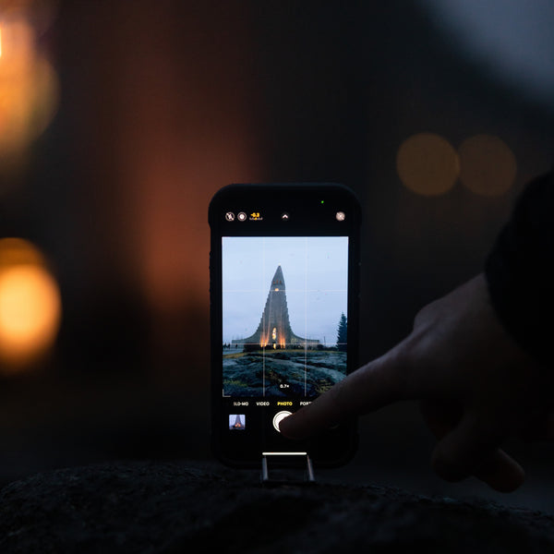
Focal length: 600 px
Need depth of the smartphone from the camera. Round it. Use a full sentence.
From where the picture was taken, the smartphone is about 32 centimeters away.
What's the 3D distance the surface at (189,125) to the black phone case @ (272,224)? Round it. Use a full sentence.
The estimated distance from the black phone case @ (272,224) to the surface at (189,125) is 9 centimeters.
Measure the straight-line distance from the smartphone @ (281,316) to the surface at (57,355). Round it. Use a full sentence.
The real-world distance between the smartphone @ (281,316) and the surface at (57,355) is approximately 16 centimeters.
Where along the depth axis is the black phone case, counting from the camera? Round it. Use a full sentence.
The black phone case sits 32 centimeters from the camera.
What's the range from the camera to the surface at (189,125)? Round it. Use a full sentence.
From where the picture was taken, the surface at (189,125) is about 37 centimeters away.
